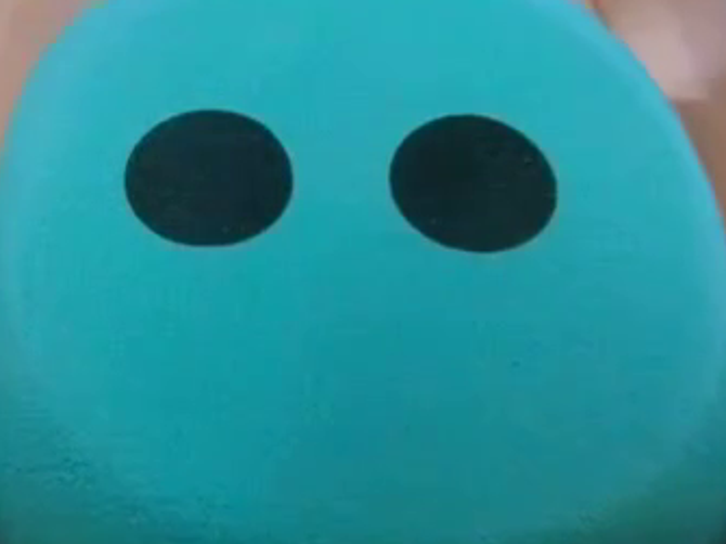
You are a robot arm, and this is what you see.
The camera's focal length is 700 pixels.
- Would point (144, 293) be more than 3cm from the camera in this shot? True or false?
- true
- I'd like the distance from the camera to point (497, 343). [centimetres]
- 6.3cm
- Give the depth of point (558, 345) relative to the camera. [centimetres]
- 6.5cm
